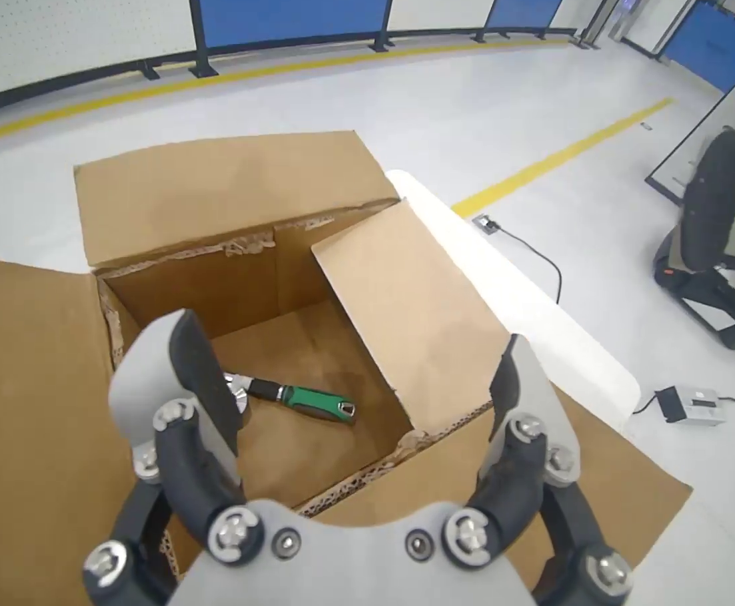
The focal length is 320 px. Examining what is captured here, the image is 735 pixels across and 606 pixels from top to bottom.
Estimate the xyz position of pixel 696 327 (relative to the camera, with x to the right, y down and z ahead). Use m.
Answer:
(1.647, 0.118, 1.549)

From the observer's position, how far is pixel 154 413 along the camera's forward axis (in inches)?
3.05

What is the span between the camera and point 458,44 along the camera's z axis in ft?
10.41

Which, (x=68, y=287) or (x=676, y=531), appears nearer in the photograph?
(x=68, y=287)

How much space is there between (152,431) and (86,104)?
2323 mm

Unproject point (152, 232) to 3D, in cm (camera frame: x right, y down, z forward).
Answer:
(-18.8, -6.2, 26.7)

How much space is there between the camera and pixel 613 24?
4.72 meters

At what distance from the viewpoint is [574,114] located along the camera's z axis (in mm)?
2732

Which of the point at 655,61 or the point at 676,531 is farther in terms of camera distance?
the point at 655,61

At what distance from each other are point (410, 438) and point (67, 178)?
69.79 inches

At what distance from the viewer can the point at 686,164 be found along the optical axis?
2.13 metres

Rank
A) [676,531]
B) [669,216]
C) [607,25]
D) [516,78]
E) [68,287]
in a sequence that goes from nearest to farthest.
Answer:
[68,287] → [676,531] → [669,216] → [516,78] → [607,25]

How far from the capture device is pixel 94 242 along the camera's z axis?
248mm

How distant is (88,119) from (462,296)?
2.12 m

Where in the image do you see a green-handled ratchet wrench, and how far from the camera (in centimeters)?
(297, 398), 35.3 centimeters

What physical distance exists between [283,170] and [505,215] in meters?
1.63

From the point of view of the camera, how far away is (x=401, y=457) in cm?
22.3

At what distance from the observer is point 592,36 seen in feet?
14.82
